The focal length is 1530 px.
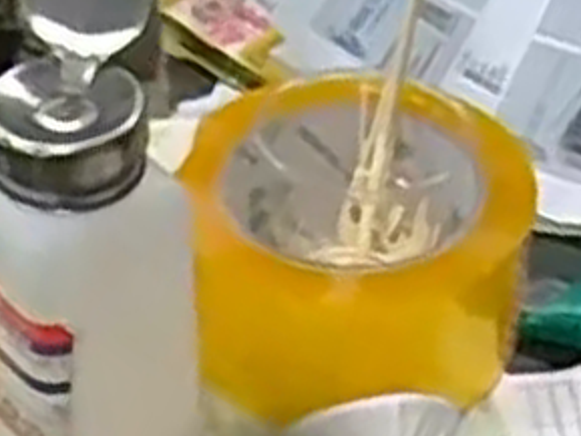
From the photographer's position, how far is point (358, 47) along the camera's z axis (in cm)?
56.3

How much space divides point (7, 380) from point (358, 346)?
10.4 centimetres

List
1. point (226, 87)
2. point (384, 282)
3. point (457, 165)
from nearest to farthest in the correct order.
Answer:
point (384, 282), point (457, 165), point (226, 87)

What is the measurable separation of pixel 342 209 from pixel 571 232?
8.4 centimetres

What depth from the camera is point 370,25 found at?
0.57 m

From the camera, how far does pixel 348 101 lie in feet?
1.59

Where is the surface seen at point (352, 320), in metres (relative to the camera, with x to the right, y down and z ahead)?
(0.018, 0.029, 0.436)

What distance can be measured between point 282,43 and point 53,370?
0.676 ft

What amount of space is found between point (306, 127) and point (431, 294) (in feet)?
0.27

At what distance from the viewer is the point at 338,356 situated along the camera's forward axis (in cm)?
44.2

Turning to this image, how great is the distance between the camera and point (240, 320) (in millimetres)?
446

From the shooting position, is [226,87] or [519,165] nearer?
[519,165]

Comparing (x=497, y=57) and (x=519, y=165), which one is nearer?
(x=519, y=165)

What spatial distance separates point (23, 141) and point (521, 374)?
19.3cm

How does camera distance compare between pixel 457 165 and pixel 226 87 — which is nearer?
pixel 457 165

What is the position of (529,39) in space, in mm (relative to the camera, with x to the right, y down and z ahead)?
(94, -70, 606)

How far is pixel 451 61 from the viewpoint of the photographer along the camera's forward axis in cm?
59.0

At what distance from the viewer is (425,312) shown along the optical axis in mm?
440

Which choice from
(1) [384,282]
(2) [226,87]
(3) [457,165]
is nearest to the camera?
(1) [384,282]

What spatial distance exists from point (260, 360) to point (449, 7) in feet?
0.74

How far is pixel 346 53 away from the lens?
559mm

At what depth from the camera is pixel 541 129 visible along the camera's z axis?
0.57 m

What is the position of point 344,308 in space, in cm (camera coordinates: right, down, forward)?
(1.5, 2.6, 43.5)
